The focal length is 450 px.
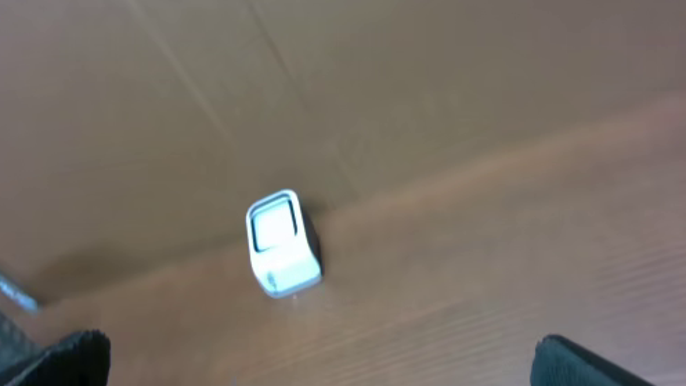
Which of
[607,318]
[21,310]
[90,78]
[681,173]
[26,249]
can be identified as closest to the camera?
[607,318]

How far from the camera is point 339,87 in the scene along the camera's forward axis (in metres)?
0.627

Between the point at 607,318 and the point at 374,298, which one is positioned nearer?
the point at 607,318

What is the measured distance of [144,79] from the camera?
0.636 metres

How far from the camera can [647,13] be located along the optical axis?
54.6cm

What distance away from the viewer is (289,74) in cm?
61.8

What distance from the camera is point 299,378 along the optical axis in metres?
0.522

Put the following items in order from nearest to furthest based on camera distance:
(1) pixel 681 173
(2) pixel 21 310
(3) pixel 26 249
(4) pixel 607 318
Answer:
(4) pixel 607 318
(1) pixel 681 173
(3) pixel 26 249
(2) pixel 21 310

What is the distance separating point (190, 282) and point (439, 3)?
59.0 centimetres

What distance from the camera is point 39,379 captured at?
72 mm

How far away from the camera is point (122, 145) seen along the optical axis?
0.712m

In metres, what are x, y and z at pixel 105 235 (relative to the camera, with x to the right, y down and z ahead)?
(-0.459, 0.083, 0.844)

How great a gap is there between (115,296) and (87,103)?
39.2 cm

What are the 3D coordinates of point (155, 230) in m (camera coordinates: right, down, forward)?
(-0.351, 0.070, 0.823)

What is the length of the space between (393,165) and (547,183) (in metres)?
0.219

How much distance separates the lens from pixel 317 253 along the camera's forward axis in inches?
25.44

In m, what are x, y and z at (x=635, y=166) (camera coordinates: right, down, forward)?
(0.340, -0.031, 0.535)

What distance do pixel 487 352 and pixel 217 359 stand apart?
357 millimetres

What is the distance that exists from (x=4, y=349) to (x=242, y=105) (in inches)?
19.65

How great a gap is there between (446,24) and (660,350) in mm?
411

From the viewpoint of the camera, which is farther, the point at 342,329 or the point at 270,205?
the point at 270,205

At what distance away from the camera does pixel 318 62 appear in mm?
606
